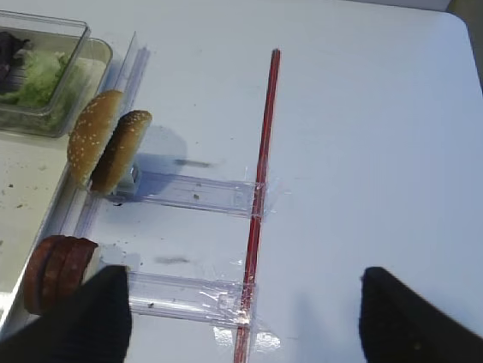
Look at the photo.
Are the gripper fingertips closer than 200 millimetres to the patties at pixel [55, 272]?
No.
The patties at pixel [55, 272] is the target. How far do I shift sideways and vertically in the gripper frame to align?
Left 145 millimetres / down 109 millimetres.
